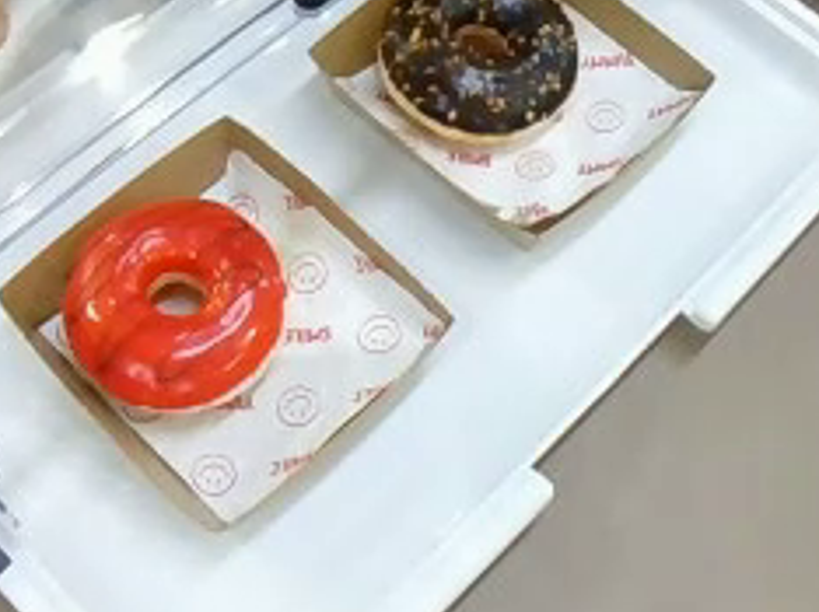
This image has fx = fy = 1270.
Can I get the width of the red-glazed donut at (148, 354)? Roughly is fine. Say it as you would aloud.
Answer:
nine centimetres
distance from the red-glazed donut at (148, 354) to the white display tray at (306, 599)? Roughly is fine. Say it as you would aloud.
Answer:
eleven centimetres
